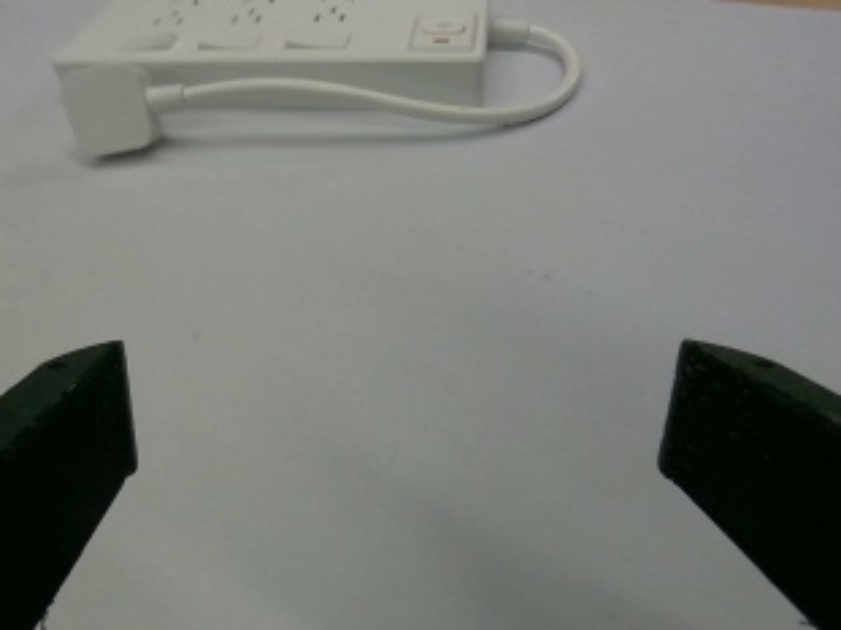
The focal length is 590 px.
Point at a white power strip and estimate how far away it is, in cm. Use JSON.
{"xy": [166, 55], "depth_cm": 28.0}
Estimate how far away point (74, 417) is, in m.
0.077
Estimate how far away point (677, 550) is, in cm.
13.6
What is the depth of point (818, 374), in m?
0.162
